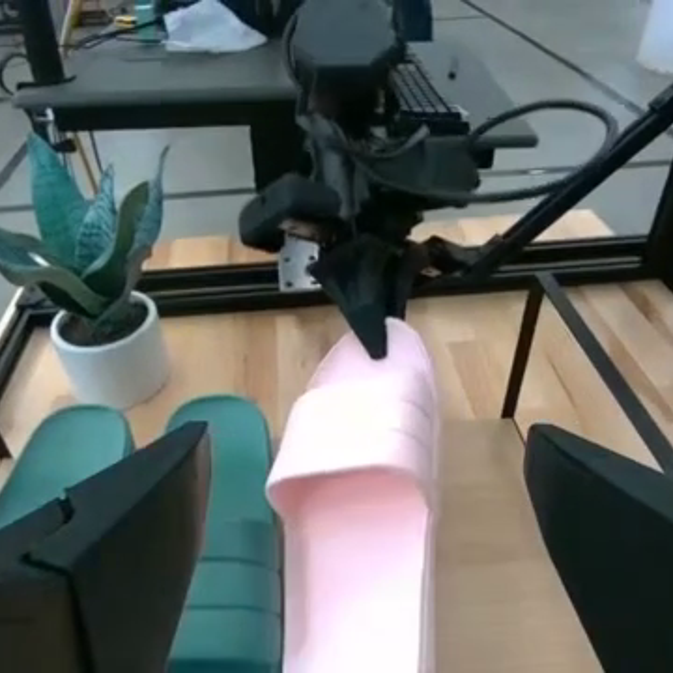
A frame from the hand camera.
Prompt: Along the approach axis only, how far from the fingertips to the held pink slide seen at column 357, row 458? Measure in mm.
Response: 202

